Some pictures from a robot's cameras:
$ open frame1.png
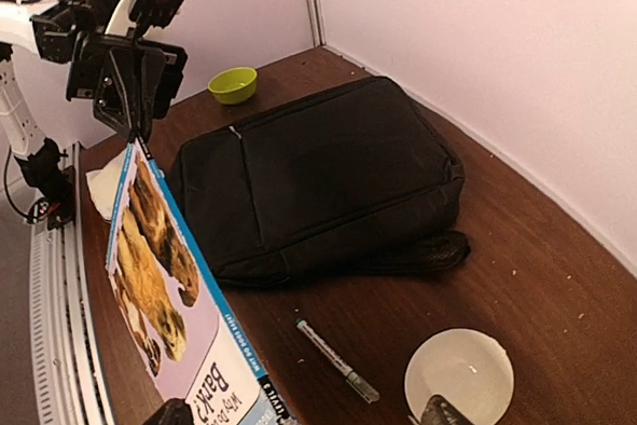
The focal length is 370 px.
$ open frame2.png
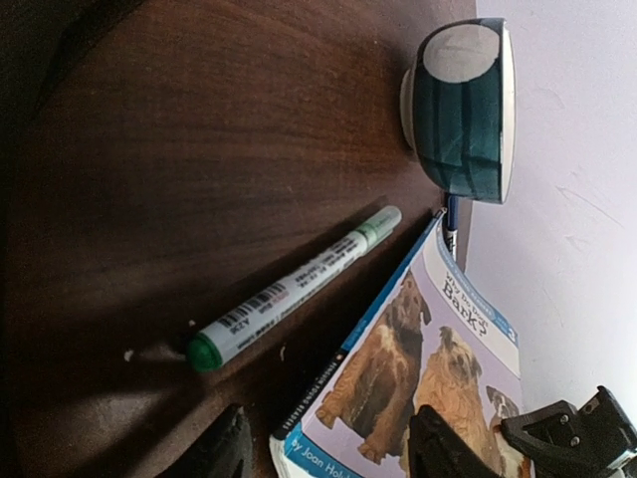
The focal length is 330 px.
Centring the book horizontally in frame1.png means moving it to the right.
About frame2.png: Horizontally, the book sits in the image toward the right.
